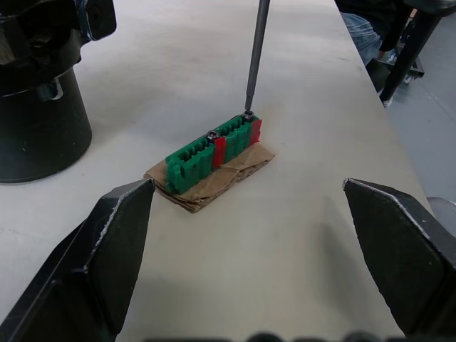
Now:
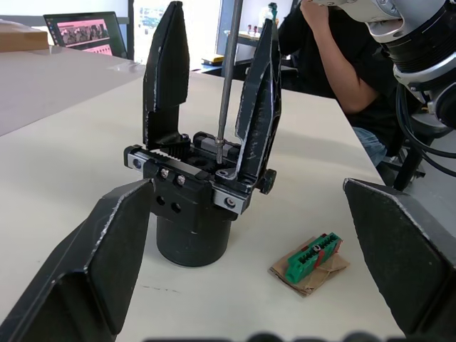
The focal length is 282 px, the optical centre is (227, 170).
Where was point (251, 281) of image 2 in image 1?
hidden
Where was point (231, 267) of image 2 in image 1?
[87, 173]
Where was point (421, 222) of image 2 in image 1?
on the gripper
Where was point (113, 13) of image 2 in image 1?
out of view
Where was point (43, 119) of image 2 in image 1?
out of view
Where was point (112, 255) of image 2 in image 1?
on the gripper
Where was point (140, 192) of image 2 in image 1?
on the gripper
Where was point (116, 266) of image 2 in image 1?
on the gripper
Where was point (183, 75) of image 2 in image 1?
out of view
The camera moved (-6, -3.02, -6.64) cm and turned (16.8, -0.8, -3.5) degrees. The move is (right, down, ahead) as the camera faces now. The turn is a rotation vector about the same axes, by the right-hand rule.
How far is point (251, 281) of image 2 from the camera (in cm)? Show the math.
Same point in image 1: hidden, so can't triangulate
Depth by eye ≈ 17.0 cm
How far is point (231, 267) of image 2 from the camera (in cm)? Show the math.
Same point in image 1: (87, 173)
Lens distortion: small
Corrected for the turn = (87, 173) rotated by (-16.8, 0.8, 3.5) degrees = (83, 249)
Parallax in x = 83 - 231 = -148 px
Pixels from centre = 83 - 227 = -144 px
Depth = (focal length × move right - pixels from centre × move ahead) / parallax = (282 × (-6) - (-144) × (-6.64)) / (-148) = (-1692 - 956.16) / (-148) = -2648.16 / (-148) = 17.9 cm
